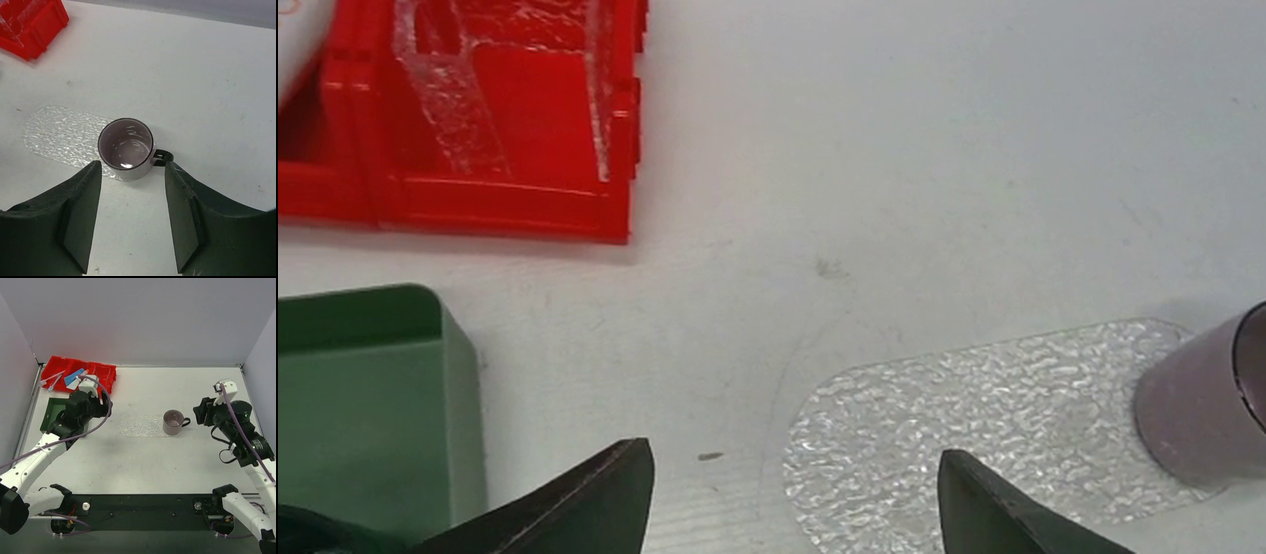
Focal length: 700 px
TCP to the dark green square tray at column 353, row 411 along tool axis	11.4 centimetres
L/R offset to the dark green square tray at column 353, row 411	left by 22.0 centimetres
